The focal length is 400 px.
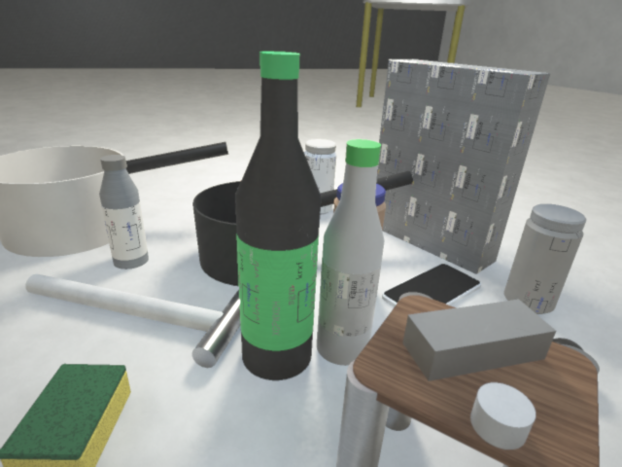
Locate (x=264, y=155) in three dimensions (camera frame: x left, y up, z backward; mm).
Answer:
(37, 63, -325)

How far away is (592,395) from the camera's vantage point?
0.24 metres

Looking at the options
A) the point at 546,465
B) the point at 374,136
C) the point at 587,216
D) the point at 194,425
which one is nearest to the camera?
the point at 546,465

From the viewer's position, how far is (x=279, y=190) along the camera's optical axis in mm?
325

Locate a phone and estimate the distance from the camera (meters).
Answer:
[435,285], 0.563 meters

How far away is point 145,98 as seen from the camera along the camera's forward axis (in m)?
1.86

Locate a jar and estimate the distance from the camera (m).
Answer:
(544, 256), 0.488 m

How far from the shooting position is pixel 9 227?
1.903 feet

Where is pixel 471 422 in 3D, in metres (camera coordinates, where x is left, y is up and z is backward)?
(-0.087, -0.102, -0.219)

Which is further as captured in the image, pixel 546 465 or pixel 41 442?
pixel 41 442

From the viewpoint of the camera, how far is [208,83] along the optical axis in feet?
8.06

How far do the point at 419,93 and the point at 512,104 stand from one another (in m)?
0.14

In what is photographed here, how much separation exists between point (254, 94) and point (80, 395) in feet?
6.50

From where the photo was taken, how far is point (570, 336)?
0.49 meters

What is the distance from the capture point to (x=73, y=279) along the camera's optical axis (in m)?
0.55

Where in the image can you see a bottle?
(277, 233)

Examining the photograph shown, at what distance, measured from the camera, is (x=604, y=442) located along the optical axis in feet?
1.19

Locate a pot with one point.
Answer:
(66, 202)

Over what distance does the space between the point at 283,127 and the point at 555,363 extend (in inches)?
9.95

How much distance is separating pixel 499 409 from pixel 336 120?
4.955ft

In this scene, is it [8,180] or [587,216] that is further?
[587,216]
